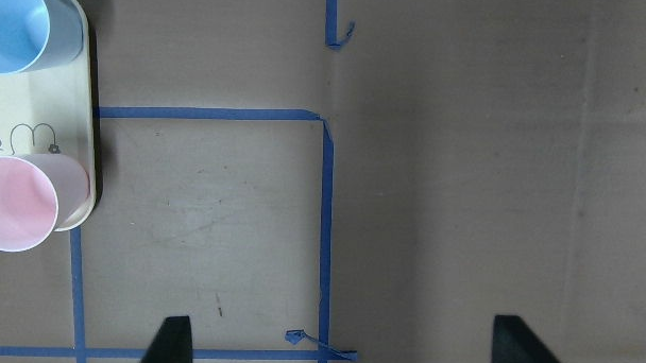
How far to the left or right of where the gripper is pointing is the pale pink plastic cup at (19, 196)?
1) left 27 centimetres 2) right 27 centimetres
1)
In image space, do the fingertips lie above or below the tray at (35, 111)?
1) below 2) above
1)
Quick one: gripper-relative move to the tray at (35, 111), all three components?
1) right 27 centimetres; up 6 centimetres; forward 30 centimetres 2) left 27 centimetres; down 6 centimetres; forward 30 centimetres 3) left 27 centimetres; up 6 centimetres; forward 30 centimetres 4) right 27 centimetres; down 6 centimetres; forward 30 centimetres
3)
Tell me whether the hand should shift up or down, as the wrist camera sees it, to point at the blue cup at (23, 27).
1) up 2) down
1)
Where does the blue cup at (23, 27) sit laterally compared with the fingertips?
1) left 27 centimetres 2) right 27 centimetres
1)
